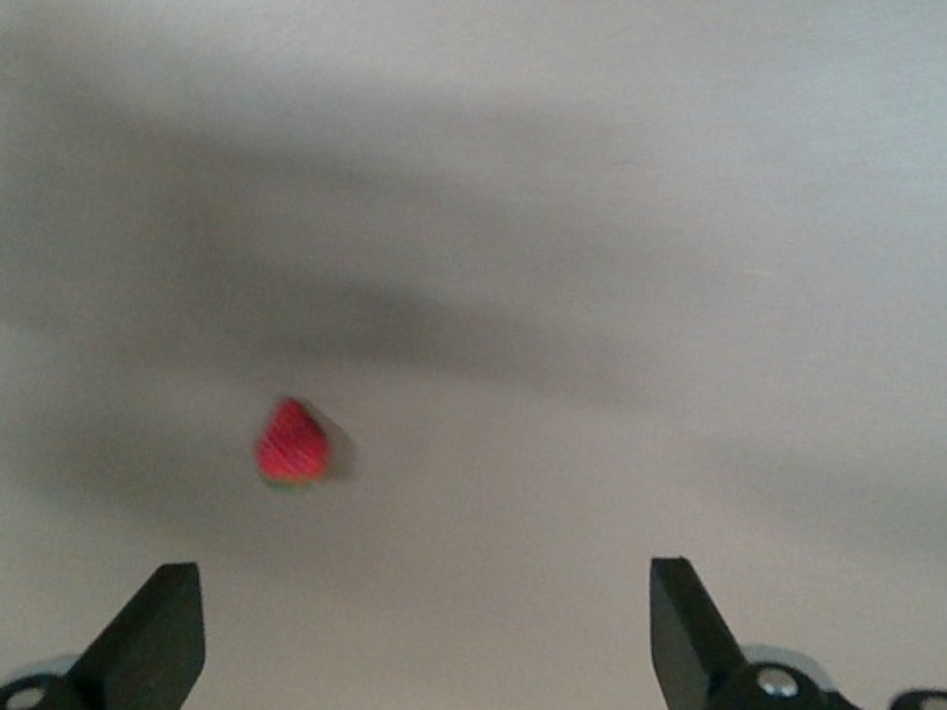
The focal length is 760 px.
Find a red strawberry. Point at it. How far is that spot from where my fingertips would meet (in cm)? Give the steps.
Where the fingertips would meet: at (427, 571), depth ≈ 16.4 cm
Red strawberry: at (290, 453), depth ≈ 34.3 cm
Forward = object depth − fingertip depth = 34.3 − 16.4 = 17.9 cm
Right of the fingertips ≈ -7.4 cm
Down from the fingertips ≈ 1.2 cm
Straight-line distance = √(forward² + right² + down²) = √(17.9² + (-7.4)² + 1.2²) = 19.4 cm
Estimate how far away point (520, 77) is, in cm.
29.0
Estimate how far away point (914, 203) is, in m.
0.268
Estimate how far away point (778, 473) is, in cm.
30.1
